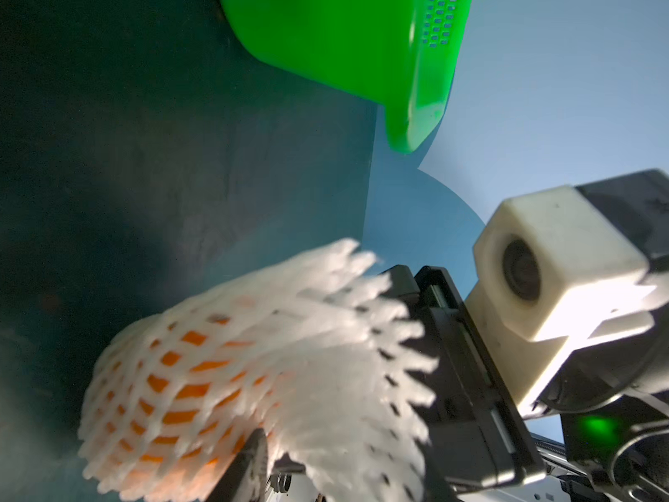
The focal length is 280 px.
Input: Let me know the depth of the point at 131,38.
Output: 100 millimetres.
Input: Check: the point at 68,228 nearer than 200 millimetres to camera? True or false?
Output: True.
Input: Work out whether the point at 31,231 or the point at 444,205 is the more distant one.
Output: The point at 444,205.
Input: Find how much deeper the point at 221,169 is than the point at 217,407 in this image.
Output: 72 millimetres.
Input: Taking 44 millimetres as the threshold, is the point at 108,48 beyond it from the camera? True or false?
Output: True.
Input: For the log: distance between the point at 221,169 and the point at 217,407?
Output: 114 millimetres.
Input: What is the distance between the point at 131,38 and the point at 68,228, measured point to point?
Output: 64 millimetres.
